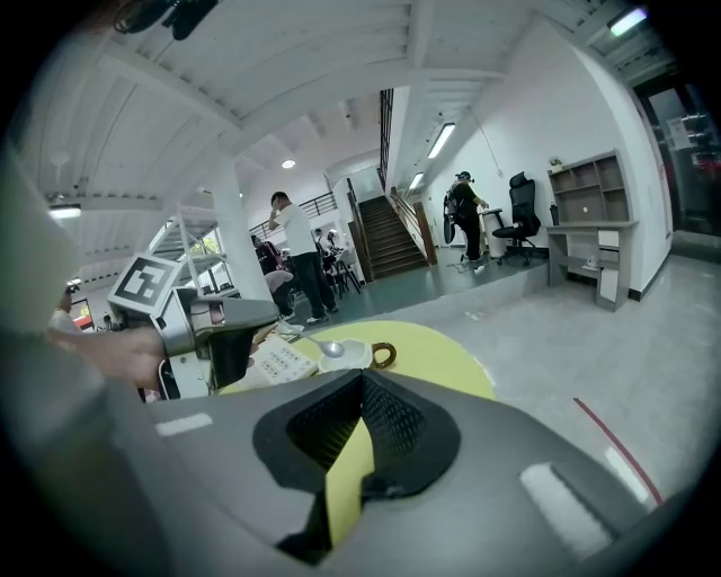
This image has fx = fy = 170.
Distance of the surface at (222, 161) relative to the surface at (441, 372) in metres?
~2.55m
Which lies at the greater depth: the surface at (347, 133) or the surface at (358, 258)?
the surface at (347, 133)
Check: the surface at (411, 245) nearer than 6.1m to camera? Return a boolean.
true
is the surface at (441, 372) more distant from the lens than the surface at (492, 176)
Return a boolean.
false
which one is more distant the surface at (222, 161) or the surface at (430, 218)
the surface at (430, 218)
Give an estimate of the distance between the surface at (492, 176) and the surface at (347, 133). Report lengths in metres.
~6.44m
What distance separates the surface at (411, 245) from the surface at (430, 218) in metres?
~1.76m
